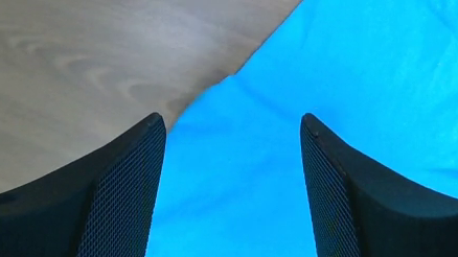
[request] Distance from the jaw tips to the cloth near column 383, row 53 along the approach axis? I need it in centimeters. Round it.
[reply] ~11cm
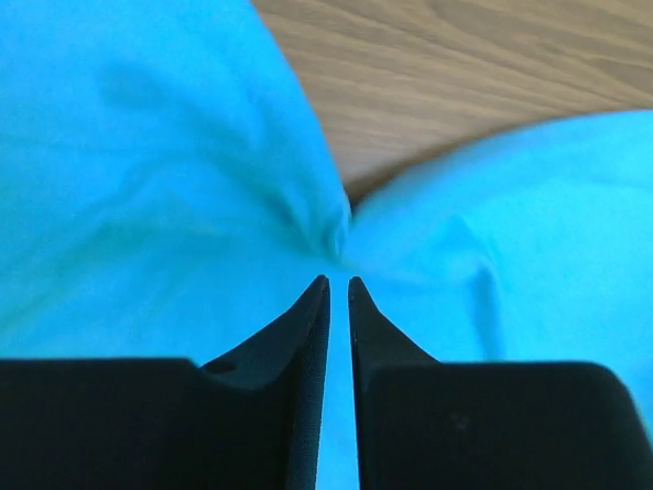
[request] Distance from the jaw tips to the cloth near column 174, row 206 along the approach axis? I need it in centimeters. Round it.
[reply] ~5cm
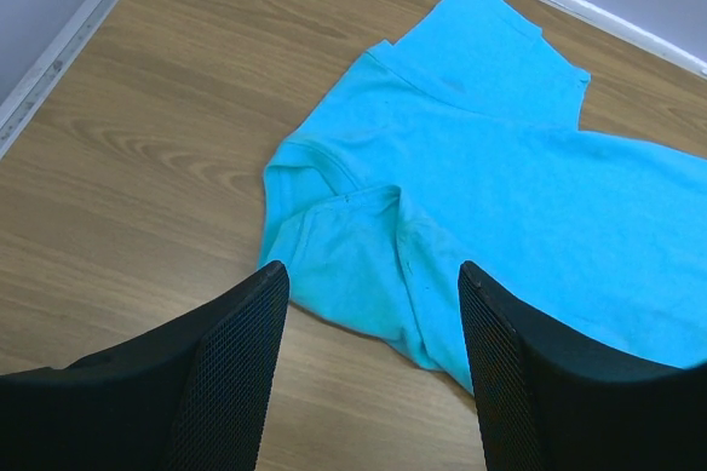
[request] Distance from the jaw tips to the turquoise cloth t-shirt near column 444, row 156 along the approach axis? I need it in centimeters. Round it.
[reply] ~21cm
